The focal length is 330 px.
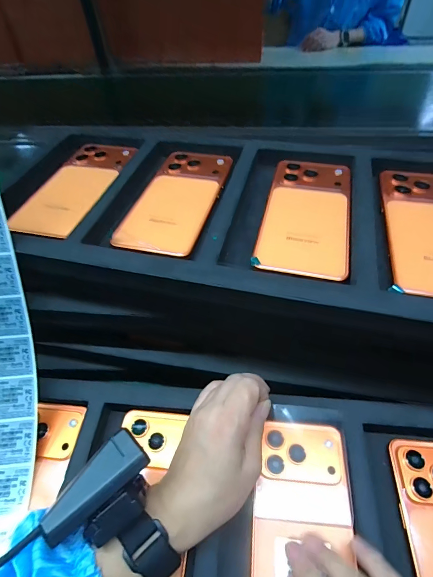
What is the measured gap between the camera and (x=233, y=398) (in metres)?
0.26

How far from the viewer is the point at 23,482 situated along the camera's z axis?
0.28m

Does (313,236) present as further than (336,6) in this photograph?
No

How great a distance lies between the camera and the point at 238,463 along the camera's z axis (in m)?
0.23

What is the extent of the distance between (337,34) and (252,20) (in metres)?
0.41

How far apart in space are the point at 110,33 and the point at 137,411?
1188 mm

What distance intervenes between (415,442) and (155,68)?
3.978ft

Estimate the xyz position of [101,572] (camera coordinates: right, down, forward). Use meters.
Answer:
(-0.069, 0.170, 0.198)

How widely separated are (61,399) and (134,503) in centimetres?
14.2

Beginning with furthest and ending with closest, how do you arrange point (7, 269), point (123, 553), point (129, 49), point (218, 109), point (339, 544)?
point (218, 109) > point (129, 49) > point (7, 269) > point (339, 544) > point (123, 553)

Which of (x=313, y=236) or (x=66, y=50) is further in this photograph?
(x=66, y=50)

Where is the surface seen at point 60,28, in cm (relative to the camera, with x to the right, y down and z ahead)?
(-55.8, -92.8, 118.2)

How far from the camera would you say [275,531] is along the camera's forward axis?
9.84 inches

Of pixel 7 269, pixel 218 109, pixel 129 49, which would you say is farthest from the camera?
pixel 218 109

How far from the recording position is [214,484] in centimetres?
22.5

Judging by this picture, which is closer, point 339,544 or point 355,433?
point 339,544

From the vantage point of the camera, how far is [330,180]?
0.33 metres

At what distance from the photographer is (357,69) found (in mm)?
1117

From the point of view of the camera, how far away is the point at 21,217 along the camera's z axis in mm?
328

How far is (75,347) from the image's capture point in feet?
1.10

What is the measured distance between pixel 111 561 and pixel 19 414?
6.12 inches

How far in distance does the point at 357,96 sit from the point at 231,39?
838 mm

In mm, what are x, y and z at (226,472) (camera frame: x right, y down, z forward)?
(7, 127, 227)
